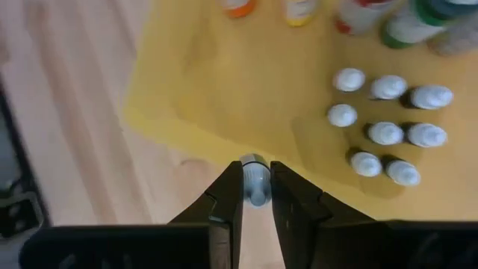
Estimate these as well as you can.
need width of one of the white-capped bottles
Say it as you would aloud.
Two centimetres.

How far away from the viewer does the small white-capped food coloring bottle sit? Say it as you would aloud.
Ten centimetres.

